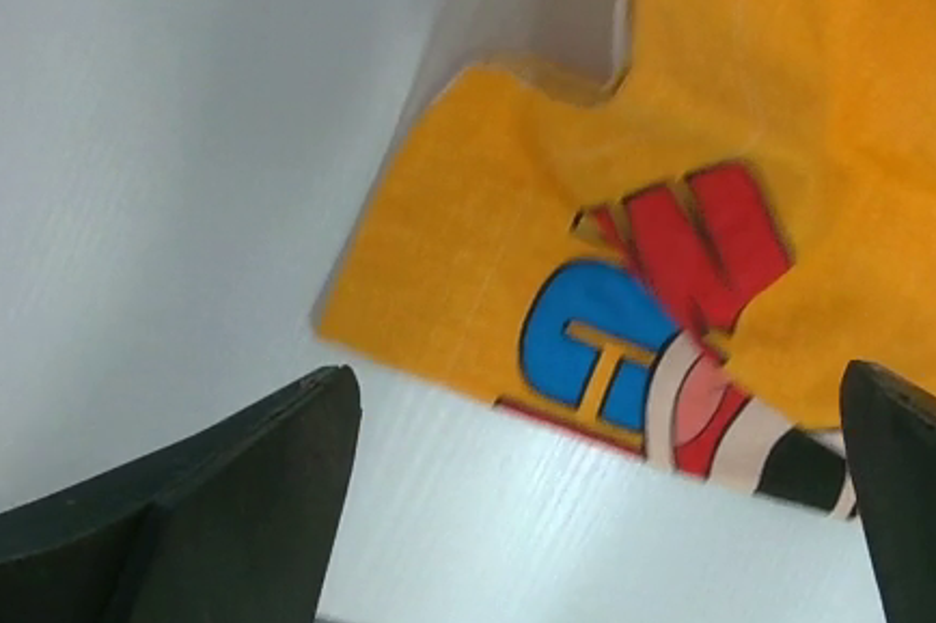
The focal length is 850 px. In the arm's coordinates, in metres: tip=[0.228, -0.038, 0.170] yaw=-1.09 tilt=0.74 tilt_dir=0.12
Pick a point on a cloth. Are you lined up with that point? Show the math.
Cloth: pixel (883, 188)
Going straight down, the gripper lands at: (464, 248)
Error right in the picture ≈ 0.171 m
Error up in the picture ≈ 0.016 m
Picture right, in the arm's axes = (cos(yaw), sin(yaw)) = (cos(-1.09), sin(-1.09)) = (0.462, -0.887)
Picture up, in the arm's axes = (-sin(yaw), cos(yaw)) = (0.887, 0.462)
Move = error right × picture right + error up × picture up = 0.171 × (0.462, -0.887) + 0.016 × (0.887, 0.462) = (0.093, -0.144) m
Goal = tip + move = (0.228, -0.038) + (0.093, -0.144) = (0.321, -0.182) m
Distance to move = √(0.093² + (-0.144)²) = 0.171 m
Lined up (within 0.02 m)? 0.171 ≥ 0.02, so no
